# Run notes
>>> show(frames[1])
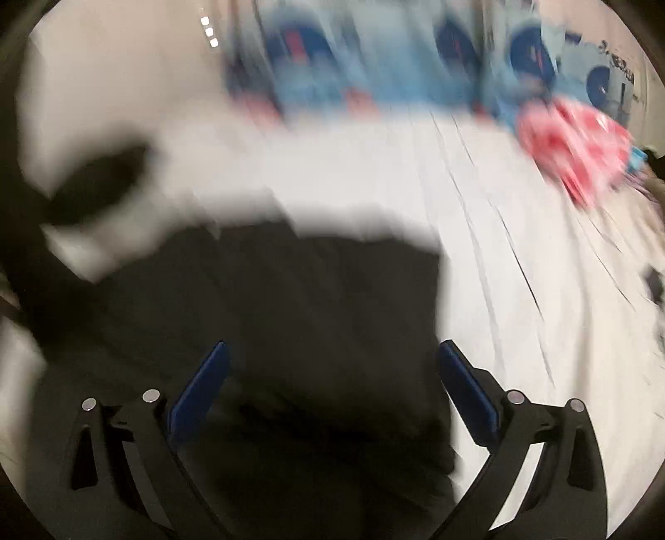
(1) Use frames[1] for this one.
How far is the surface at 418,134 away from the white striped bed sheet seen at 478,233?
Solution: The distance is about 0.392 meters.
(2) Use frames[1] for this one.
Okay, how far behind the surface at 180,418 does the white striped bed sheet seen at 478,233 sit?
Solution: Around 0.287 meters deeper.
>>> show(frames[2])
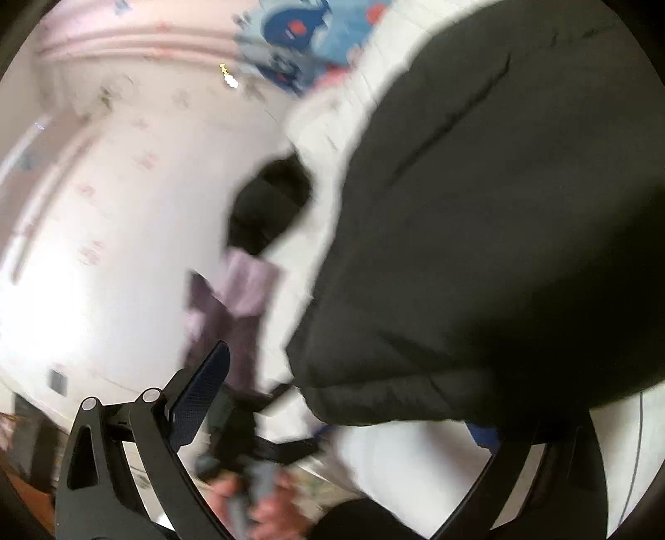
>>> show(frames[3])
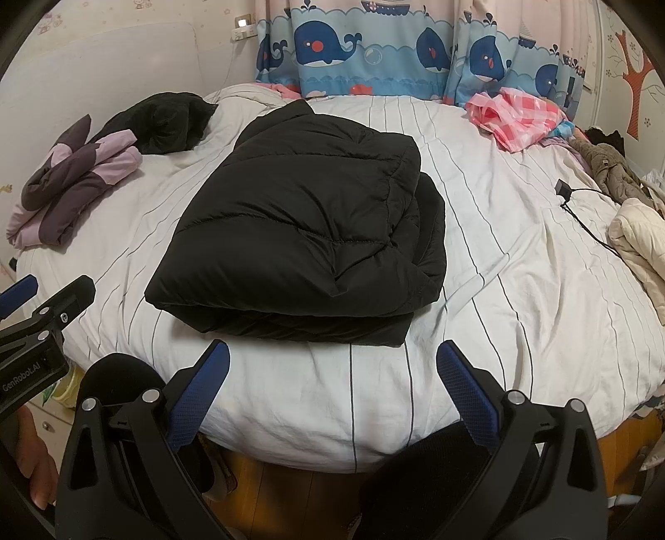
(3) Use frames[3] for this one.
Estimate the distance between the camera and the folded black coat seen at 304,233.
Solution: Approximately 0.212 meters.
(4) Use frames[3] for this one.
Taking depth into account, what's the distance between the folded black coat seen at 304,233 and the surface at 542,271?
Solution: I'd say 0.335 meters.
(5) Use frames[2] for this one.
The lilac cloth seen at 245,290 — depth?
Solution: The depth is 0.582 meters.
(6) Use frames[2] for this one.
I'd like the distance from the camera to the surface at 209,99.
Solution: It's 1.071 meters away.
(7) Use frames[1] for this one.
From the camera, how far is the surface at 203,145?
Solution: Somewhere near 0.673 meters.
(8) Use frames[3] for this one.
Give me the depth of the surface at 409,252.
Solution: The depth is 0.249 meters.
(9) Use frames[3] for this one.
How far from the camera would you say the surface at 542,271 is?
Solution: Roughly 0.280 meters from the viewpoint.
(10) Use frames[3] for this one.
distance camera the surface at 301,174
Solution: The depth is 0.231 meters.
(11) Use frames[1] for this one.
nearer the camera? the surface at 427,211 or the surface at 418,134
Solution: The surface at 427,211 sits closer.
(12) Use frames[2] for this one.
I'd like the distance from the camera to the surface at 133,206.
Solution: Looks like 0.913 meters.
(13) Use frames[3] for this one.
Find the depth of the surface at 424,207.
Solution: Its depth is about 0.315 meters.
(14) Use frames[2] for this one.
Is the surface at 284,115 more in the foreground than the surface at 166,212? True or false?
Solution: false
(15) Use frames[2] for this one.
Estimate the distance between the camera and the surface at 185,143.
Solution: I'd say 1.107 meters.
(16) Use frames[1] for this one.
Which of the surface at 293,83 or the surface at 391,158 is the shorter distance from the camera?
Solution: Going with the surface at 391,158.
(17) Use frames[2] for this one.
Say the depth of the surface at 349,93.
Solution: I'd estimate 0.763 meters.
